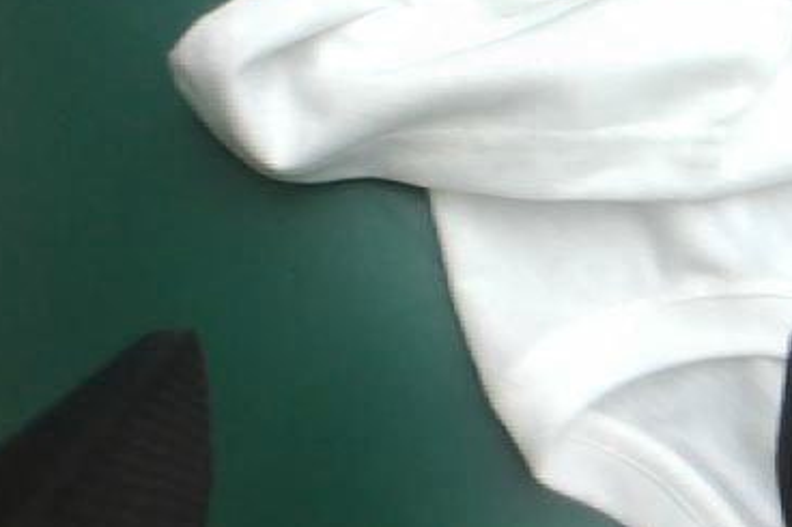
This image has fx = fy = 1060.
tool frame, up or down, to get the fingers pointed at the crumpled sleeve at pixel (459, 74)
down
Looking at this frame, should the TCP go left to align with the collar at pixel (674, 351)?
No.
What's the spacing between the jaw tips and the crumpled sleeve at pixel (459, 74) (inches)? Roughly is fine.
8
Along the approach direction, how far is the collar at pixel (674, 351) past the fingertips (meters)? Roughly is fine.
0.18
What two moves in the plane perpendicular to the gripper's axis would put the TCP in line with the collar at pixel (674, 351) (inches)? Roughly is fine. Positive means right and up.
2, -4
